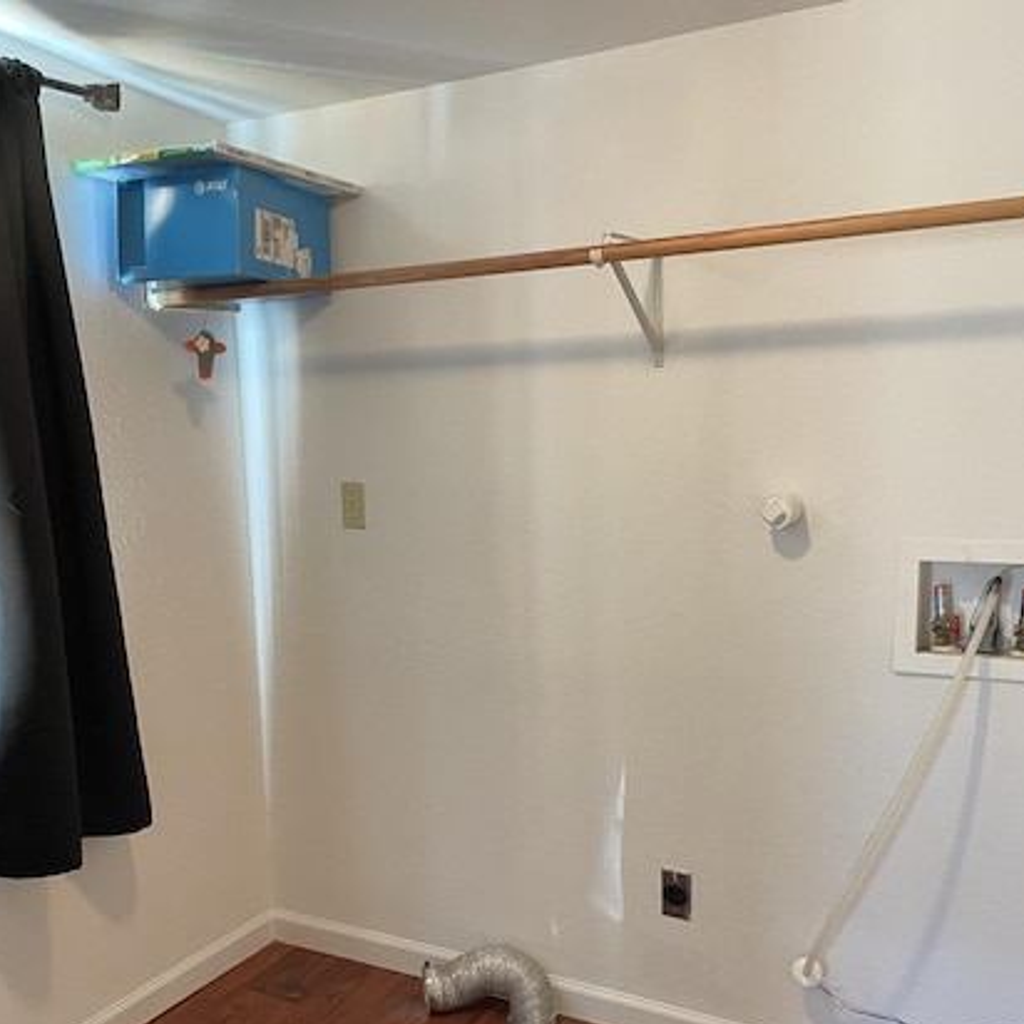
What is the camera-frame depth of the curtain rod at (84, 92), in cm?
218.6
